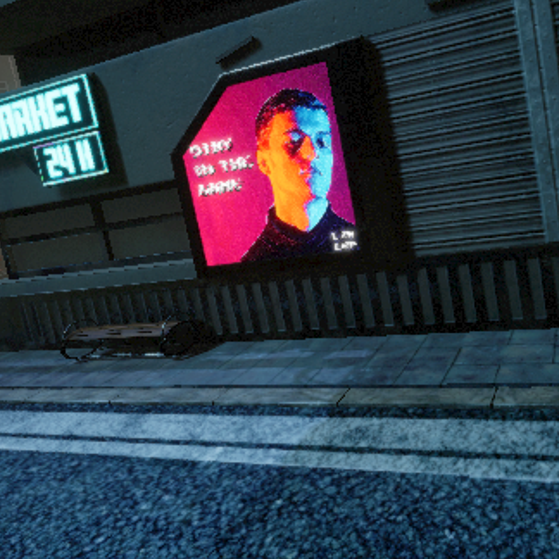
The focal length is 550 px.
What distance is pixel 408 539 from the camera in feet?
9.45

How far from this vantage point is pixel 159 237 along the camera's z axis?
24.6ft

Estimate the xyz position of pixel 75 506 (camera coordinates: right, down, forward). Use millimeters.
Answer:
(-1312, 1481, 4119)

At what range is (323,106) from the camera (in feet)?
18.0

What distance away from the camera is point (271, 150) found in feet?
19.4

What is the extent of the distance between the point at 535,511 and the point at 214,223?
4677mm

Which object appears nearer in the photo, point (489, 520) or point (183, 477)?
point (489, 520)

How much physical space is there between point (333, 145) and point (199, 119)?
1.60 meters

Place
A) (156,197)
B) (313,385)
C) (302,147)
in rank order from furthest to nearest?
(156,197), (302,147), (313,385)

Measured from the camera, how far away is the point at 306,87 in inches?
217

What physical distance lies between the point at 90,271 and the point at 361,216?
419 centimetres

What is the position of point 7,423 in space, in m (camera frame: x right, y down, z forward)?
(-2.57, 1.36, 6.05)

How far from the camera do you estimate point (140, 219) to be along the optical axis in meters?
7.48

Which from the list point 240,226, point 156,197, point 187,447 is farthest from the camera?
point 156,197

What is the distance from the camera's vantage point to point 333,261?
5.79 m

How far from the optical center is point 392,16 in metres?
4.88

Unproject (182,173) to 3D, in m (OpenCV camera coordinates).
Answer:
(-1.07, -1.24, 6.48)

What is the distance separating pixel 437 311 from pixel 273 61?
9.95 feet

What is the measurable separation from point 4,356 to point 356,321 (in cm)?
546

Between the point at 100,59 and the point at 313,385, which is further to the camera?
the point at 100,59

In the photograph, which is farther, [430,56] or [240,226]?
[240,226]

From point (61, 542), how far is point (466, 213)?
394 centimetres

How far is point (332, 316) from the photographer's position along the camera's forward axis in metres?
6.05
